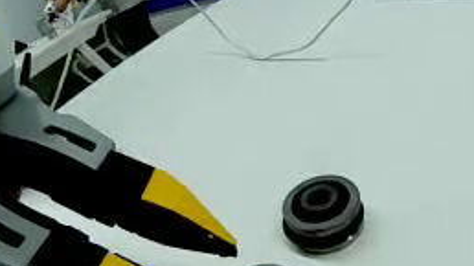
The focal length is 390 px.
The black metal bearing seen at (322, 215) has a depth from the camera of nineteen centimetres.
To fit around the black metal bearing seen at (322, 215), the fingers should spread four centimetres.
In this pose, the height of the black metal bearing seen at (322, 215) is two centimetres.
